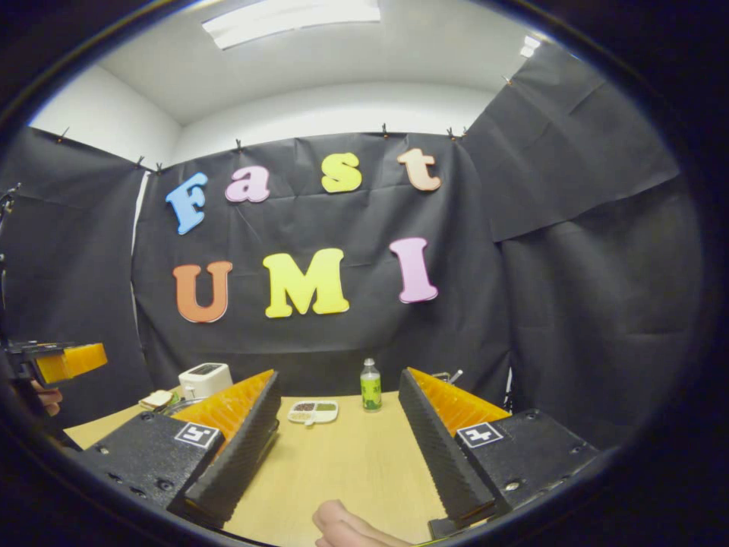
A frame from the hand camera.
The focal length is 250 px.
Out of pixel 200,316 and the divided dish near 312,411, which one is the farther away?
I'd go with pixel 200,316.
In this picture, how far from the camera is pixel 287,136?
124.0 cm, roughly.
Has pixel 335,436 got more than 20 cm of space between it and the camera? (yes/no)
Yes
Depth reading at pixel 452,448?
It's roughly 6.3 cm from the lens.
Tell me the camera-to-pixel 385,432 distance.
Depth: 53.8 cm.
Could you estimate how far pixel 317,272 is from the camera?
Roughly 104.5 cm.
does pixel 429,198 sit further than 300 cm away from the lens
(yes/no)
No
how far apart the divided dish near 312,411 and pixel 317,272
Roughly 64.0 cm in a straight line.
